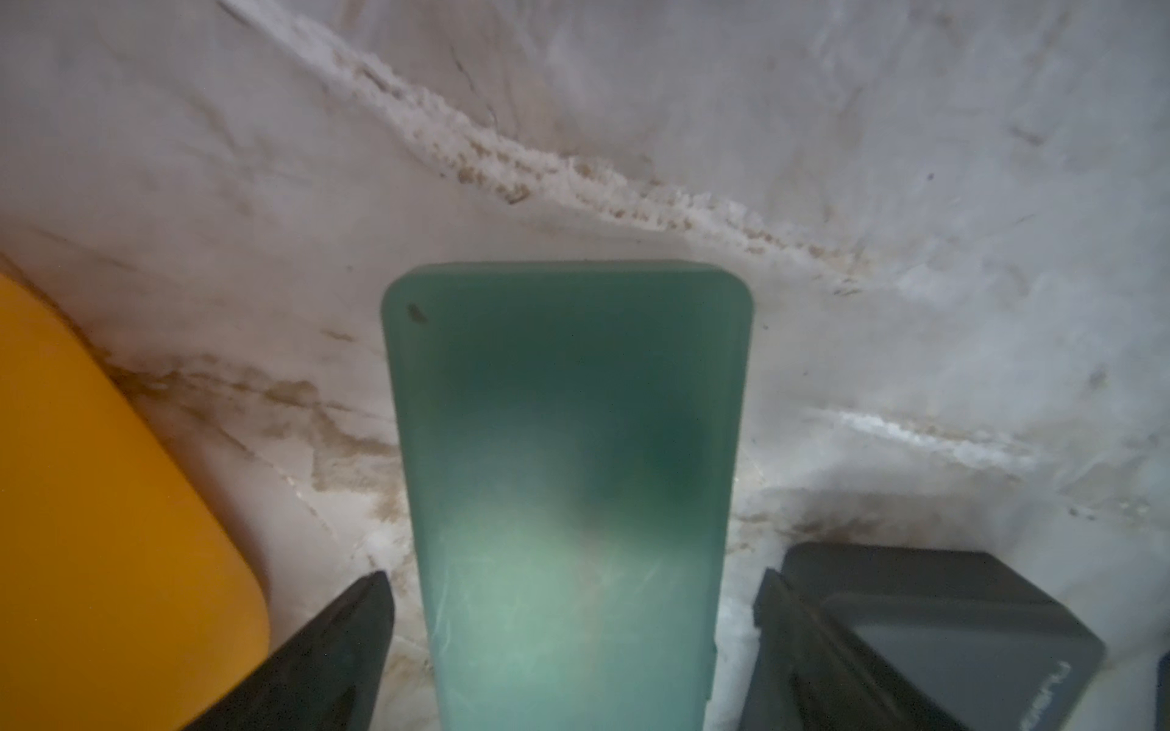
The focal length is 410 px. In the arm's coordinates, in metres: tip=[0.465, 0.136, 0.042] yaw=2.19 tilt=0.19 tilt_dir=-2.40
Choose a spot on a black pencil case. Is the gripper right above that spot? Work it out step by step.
Black pencil case: pixel (936, 619)
Spot straight below the gripper: (578, 590)
Gap right in the picture ~ 0.087 m
Gap up in the picture ~ -0.008 m
Picture right, in the arm's axes = (cos(yaw), sin(yaw)) = (cos(2.19), sin(2.19)) = (-0.580, 0.814)
Picture up, in the arm's axes = (-sin(yaw), cos(yaw)) = (-0.814, -0.580)
Move = gap right * picture right + gap up * picture up = 0.087 * (-0.580, 0.814) + (-0.008) * (-0.814, -0.580) = (-0.044, 0.075) m
New position = tip + move = (0.465, 0.136) + (-0.044, 0.075) = (0.421, 0.211) m
Length of the move = sqrt((-0.044)**2 + 0.075**2) = 0.087 m
Lined up (within 0.02 m)? 0.087 >= 0.02, so no
